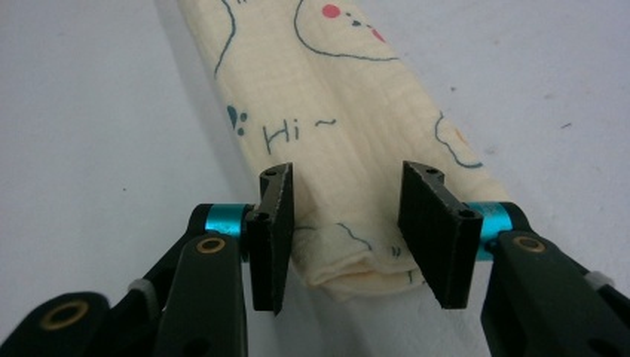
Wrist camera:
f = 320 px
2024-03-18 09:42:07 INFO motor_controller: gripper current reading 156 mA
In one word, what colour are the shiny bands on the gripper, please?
Blue

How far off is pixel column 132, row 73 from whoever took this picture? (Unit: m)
0.156 metres

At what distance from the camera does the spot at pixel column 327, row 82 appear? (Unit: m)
0.123 metres

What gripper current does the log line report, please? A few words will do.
156 mA

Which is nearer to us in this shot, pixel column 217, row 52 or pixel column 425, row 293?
Pixel column 425, row 293

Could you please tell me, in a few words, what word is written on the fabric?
The word "Hi"

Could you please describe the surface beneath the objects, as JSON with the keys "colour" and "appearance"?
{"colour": "pale grey-white", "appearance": "mostly plain, with a few small dark specks"}

